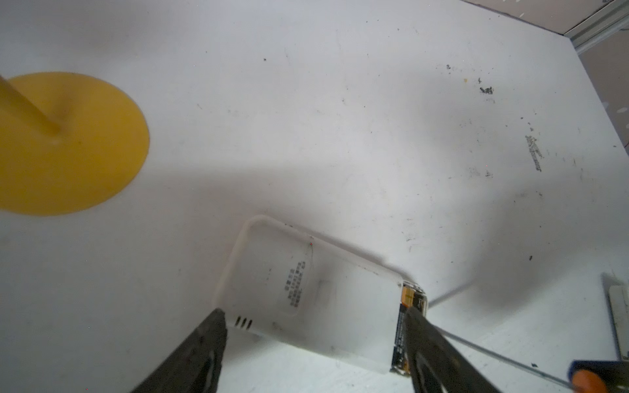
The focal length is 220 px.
dist the spot at pixel (382,77) to the spot at pixel (313,264)? I need it in inches.
=> 7.0 inches
please estimate depth for the spot at pixel (313,264)
I need it in inches.
=> 4.9 inches
What distance is the spot at pixel (206,177) from the camera at? I need it in inches.
=> 5.2 inches
Would you say the spot at pixel (165,101) lies more than 3 inches from where the camera is? Reply YES or NO.
=> YES
Estimate the distance that separates the spot at pixel (109,219) and the spot at pixel (120,30). I need it in inches.
=> 4.4 inches
